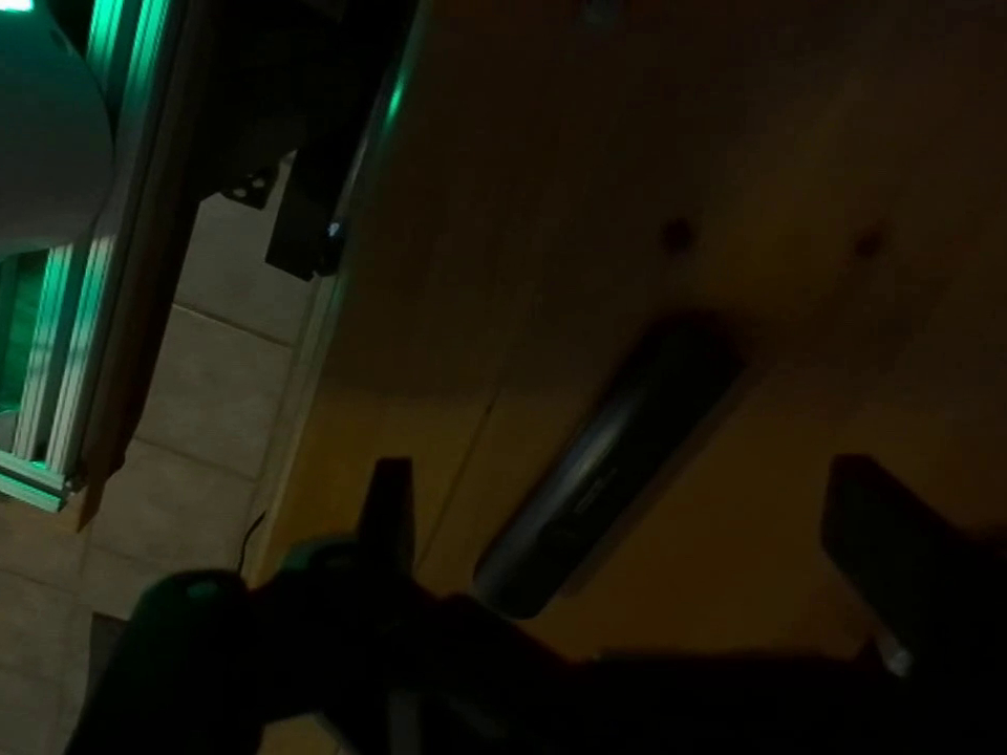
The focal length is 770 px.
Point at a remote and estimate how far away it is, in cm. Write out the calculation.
Location: (585, 494)
Opposite edges: (569, 441), (638, 496)
Size in pixels = √((638 - 569)² + (496 - 441)²) = 88 px
Real size ≈ 4.0 cm
Distance from the camera = focal length · real size / size in pixels = 770 · 4.0 / 88 = 35.0 cm
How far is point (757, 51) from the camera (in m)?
0.282
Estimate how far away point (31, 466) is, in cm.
53.6
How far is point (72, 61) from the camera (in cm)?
39.5
